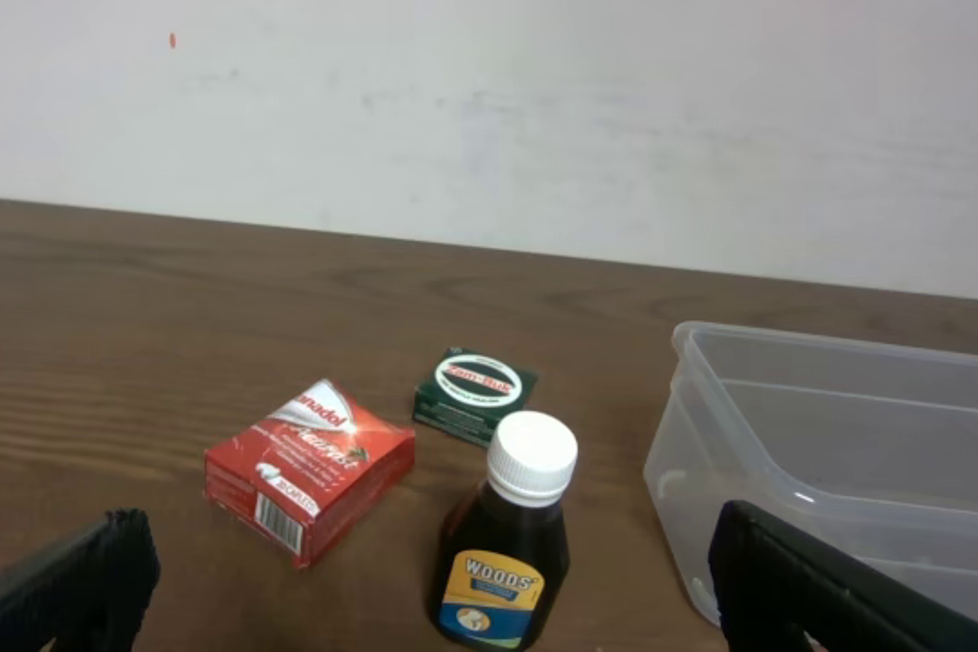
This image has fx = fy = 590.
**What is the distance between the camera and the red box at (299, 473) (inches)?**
11.1 in

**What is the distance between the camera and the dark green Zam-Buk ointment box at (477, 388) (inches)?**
14.6 in

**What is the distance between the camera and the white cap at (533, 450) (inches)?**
8.0 in

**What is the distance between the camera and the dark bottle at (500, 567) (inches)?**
8.7 in

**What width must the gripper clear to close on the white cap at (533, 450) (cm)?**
2.8 cm

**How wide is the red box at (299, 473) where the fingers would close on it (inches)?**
3.2 in

